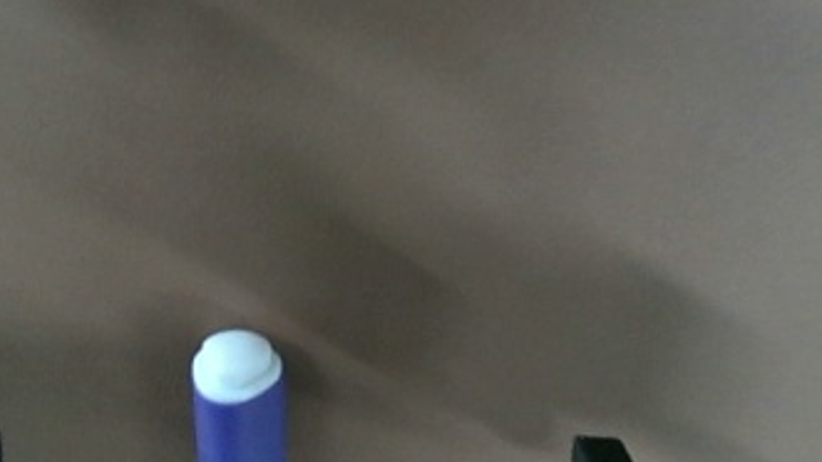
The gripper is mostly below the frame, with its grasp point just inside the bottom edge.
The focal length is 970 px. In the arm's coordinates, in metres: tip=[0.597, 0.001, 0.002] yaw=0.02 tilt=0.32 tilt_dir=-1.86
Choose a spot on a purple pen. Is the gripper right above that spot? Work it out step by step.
Purple pen: at (239, 391)
Going straight down, the gripper lands at: (295, 431)
Gap right in the picture ≈ -0.008 m
Gap up in the picture ≈ 0.013 m
Picture right, in the arm's axes = (cos(yaw), sin(yaw)) = (cos(0.02), sin(0.02)) = (1.000, 0.020)
Picture up, in the arm's axes = (-sin(yaw), cos(yaw)) = (-0.020, 1.000)
Move = gap right · picture right + gap up · picture up = -0.008 · (1.000, 0.020) + 0.013 · (-0.020, 1.000) = (-0.008, 0.013) m
New position = tip + move = (0.597, 0.001) + (-0.008, 0.013) = (0.589, 0.014) m
Length of the move = √((-0.008)² + 0.013²) = 0.015 m
Lined up (within 0.02 m)? 0.015 < 0.02, so yes
